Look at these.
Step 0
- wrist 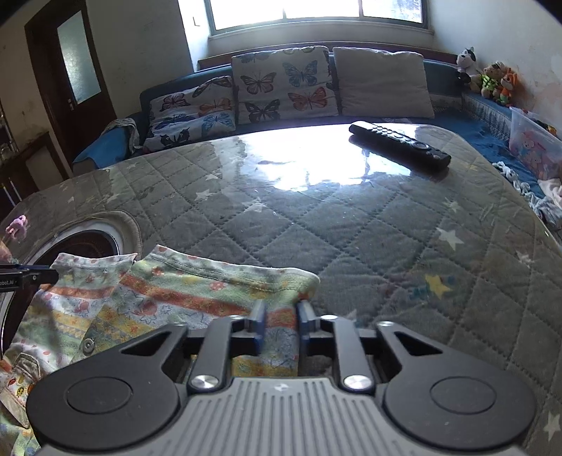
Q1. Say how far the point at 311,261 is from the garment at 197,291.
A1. As the crow flies, the point at 311,261 to the garment at 197,291 is 9.3cm.

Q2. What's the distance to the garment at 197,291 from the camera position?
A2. As far as I can tell, the garment at 197,291 is 19.3cm from the camera.

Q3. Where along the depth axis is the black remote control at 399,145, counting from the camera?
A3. The depth of the black remote control at 399,145 is 31.4cm.

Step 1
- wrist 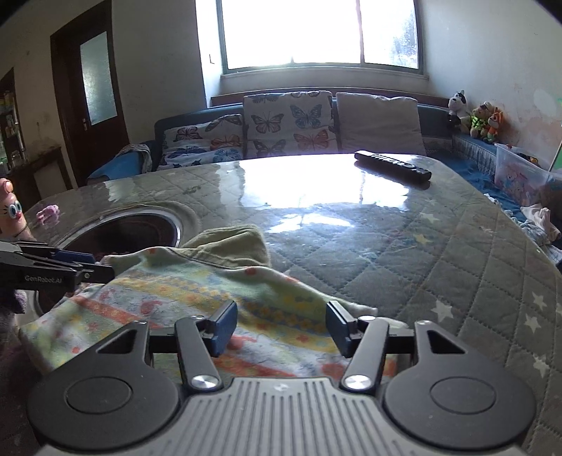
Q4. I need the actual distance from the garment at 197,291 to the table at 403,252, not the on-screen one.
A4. The distance separating the garment at 197,291 and the table at 403,252 is roughly 20.1cm.

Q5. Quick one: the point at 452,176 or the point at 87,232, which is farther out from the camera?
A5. Measured from the camera, the farther of the point at 87,232 and the point at 452,176 is the point at 452,176.

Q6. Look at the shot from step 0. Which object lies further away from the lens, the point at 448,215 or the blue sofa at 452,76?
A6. Of the point at 448,215 and the blue sofa at 452,76, the one farther from the camera is the blue sofa at 452,76.

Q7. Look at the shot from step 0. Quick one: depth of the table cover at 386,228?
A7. The camera sees the table cover at 386,228 at a depth of 22.3cm.

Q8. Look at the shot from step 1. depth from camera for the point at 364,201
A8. The point at 364,201 sits 34.9cm from the camera.

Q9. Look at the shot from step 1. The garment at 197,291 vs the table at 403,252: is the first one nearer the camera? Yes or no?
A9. Yes

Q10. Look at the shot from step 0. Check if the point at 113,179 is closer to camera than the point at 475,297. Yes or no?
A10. No

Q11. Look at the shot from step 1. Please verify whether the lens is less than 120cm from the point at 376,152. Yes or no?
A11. No

